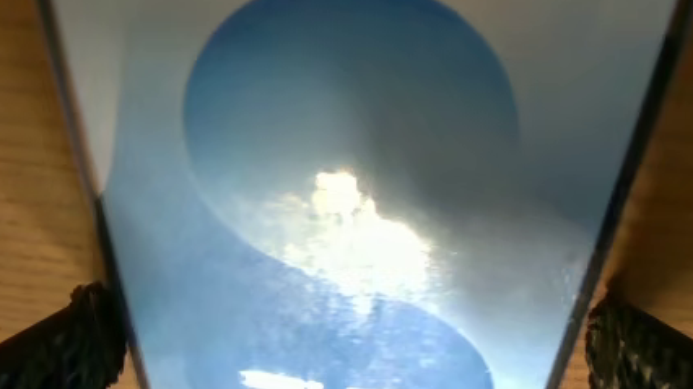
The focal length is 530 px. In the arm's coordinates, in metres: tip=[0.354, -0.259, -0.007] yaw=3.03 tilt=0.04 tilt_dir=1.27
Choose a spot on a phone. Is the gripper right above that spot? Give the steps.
Phone: pixel (365, 31)
Spot straight below the gripper: (351, 332)
Offset right in the image: about 0.001 m
Offset up in the image: about 0.055 m
Image right, in the arm's axes = (cos(yaw), sin(yaw)) = (cos(3.03), sin(3.03)) = (-0.994, 0.111)
Image up, in the arm's axes = (-sin(yaw), cos(yaw)) = (-0.111, -0.994)
Move = offset right * image right + offset up * image up = 0.001 * (-0.994, 0.111) + 0.055 * (-0.111, -0.994) = (-0.007, -0.055) m
New position = tip + move = (0.354, -0.259) + (-0.007, -0.055) = (0.347, -0.314) m
Length of the move = sqrt((-0.007)^2 + (-0.055)^2) = 0.055 m
Lined up (within 0.02 m)? 0.055 >= 0.02, so no
